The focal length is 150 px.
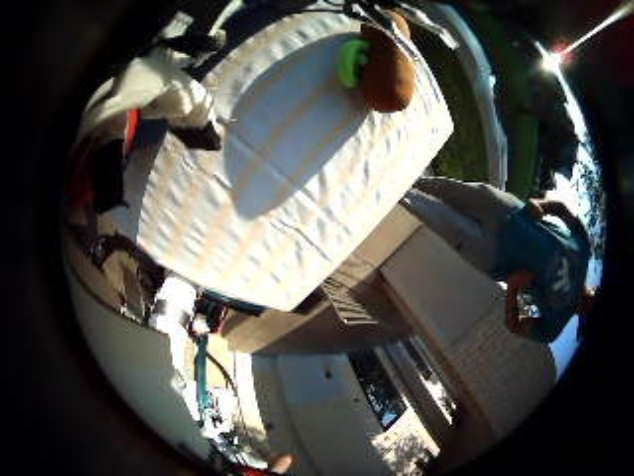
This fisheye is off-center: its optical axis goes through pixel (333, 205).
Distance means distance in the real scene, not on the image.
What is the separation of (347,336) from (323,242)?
11.462 ft

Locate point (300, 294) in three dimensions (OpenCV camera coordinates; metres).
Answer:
(-0.082, 0.198, 0.372)

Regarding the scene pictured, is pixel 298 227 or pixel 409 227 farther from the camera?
pixel 409 227

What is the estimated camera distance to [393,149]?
0.894ft

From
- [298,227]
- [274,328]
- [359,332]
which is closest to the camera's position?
[298,227]

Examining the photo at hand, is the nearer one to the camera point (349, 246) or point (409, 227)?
point (349, 246)

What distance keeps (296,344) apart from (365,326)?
148.1 centimetres

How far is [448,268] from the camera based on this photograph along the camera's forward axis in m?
1.223

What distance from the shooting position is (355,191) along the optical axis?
28.8 centimetres

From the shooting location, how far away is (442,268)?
1.270 m

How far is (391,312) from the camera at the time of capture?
274.9 cm

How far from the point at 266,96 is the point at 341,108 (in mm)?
119

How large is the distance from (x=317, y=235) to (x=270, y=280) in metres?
0.158

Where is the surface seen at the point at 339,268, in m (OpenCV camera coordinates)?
(0.095, 0.504, 1.517)

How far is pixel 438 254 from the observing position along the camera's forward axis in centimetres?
138.3

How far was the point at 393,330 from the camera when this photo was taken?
3582 mm

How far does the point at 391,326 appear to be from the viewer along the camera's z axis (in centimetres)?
331.1

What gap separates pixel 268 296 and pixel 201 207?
264 millimetres

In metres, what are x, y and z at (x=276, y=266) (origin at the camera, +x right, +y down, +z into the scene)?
(-0.118, 0.100, 0.305)

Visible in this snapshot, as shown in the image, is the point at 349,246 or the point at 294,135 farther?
the point at 349,246

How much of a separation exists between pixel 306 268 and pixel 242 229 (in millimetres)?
168

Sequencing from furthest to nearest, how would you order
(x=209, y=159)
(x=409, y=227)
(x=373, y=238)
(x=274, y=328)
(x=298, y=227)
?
(x=274, y=328) → (x=409, y=227) → (x=373, y=238) → (x=298, y=227) → (x=209, y=159)

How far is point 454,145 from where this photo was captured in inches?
48.47
